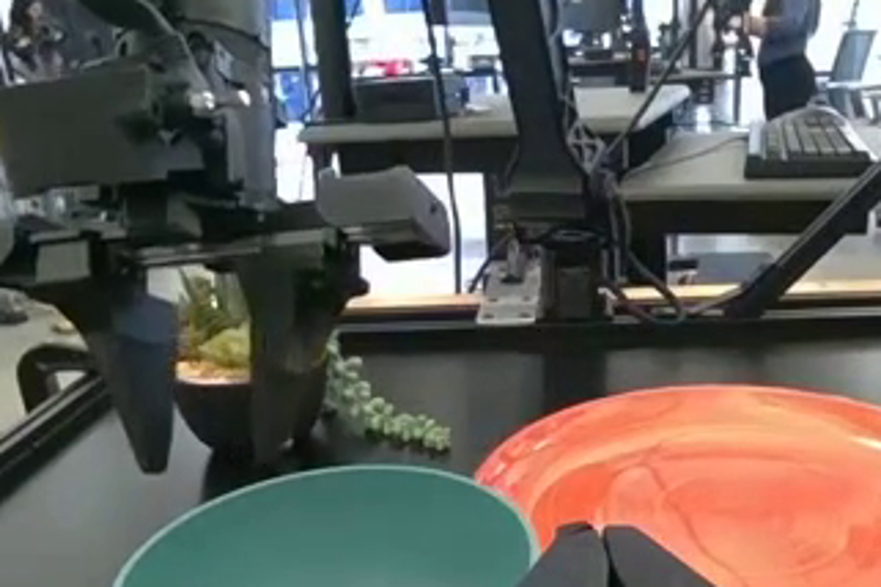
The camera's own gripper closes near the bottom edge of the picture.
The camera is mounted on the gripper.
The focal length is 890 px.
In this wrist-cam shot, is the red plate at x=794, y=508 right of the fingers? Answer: Yes
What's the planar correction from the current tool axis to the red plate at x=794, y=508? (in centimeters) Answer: right 12.8, then down 14.7
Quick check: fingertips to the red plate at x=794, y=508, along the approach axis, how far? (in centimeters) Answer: 32.1
